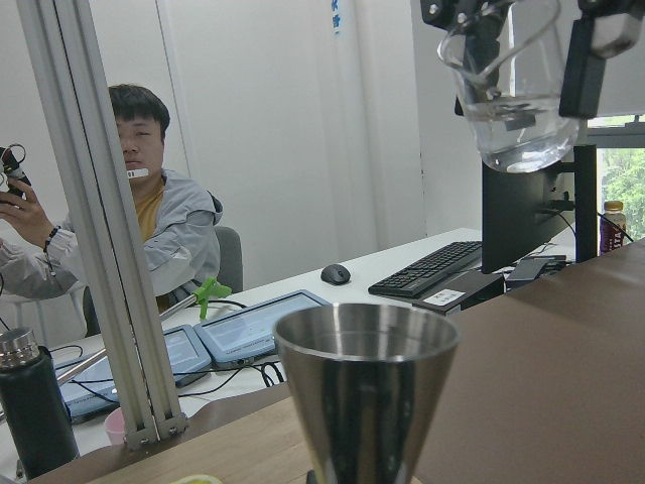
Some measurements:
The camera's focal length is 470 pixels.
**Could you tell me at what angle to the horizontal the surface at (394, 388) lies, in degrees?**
approx. 84 degrees

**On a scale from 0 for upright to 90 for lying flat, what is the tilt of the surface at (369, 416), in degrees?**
approx. 3 degrees

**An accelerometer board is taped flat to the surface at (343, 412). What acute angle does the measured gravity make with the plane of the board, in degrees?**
approx. 1 degree

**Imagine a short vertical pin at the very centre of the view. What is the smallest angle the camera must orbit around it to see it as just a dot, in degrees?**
approx. 74 degrees

